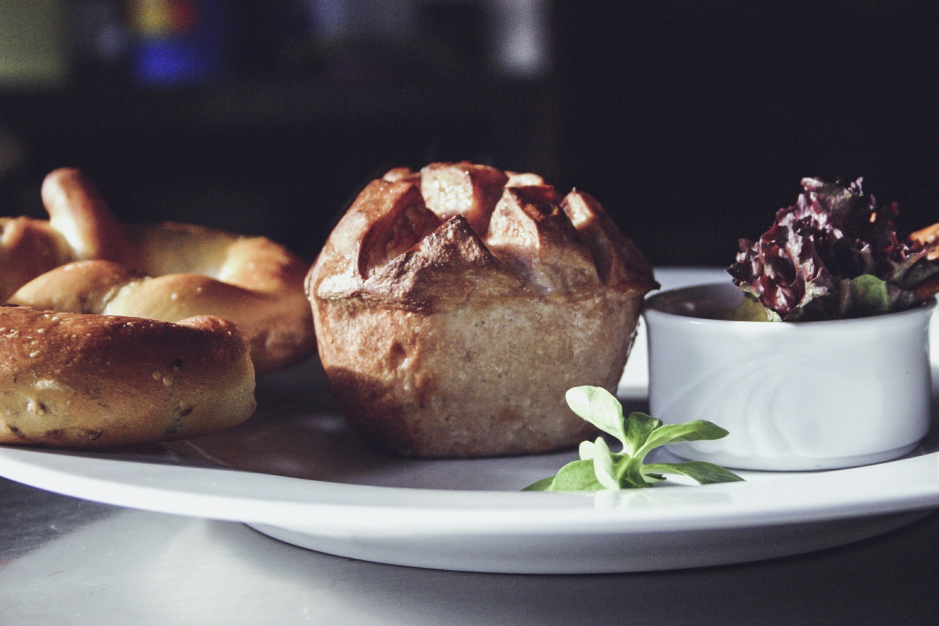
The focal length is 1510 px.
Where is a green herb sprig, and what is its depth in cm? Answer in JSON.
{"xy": [633, 448], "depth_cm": 33.0}
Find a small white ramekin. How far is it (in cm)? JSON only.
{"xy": [788, 382], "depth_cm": 37.1}
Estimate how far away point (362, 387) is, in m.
0.403
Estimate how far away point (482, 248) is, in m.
0.378
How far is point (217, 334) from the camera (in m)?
0.376
